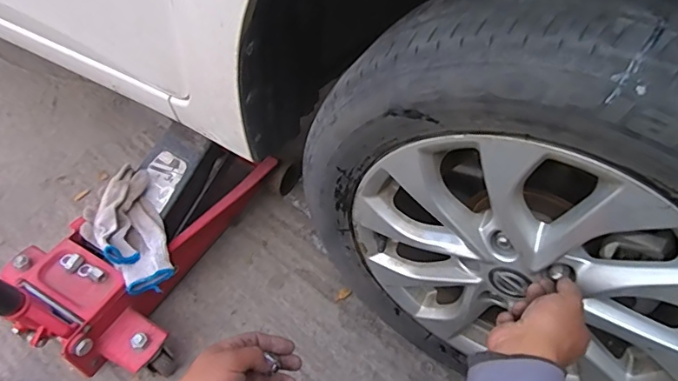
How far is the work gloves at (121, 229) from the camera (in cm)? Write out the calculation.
Edges: (122, 166), (159, 292)
Physical span ≈ 21.7 cm
Span in pixels = √((159 - 122)² + (292 - 166)²) = 131 px
Focal length ≈ 490 px
Distance = focal length · physical span / span in pixels = 490 · 21.7 / 131 = 81.2 cm
